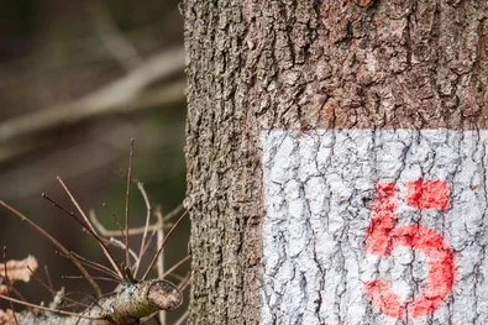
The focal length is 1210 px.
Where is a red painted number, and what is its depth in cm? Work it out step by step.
Location: (412, 239)
Edges: (407, 184), (413, 316)
Size in the image = sqrt((413 - 407)^2 + (316 - 184)^2) = 132 px
Physical size ≈ 9.7 cm
Depth = focal length * physical size / size in the image = 1210 * 9.7 / 132 = 88.9 cm
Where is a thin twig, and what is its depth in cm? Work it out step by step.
Location: (164, 242)
Edges: (142, 277), (188, 208)
Size in the image = sqrt((188 - 142)^2 + (277 - 208)^2) = 83 px
Physical size ≈ 6.8 cm
Depth = focal length * physical size / size in the image = 1210 * 6.8 / 83 = 99.1 cm
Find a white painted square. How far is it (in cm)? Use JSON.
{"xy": [340, 260], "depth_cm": 88.5}
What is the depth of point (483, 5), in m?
0.901
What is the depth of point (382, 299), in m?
0.883
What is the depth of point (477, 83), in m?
0.898
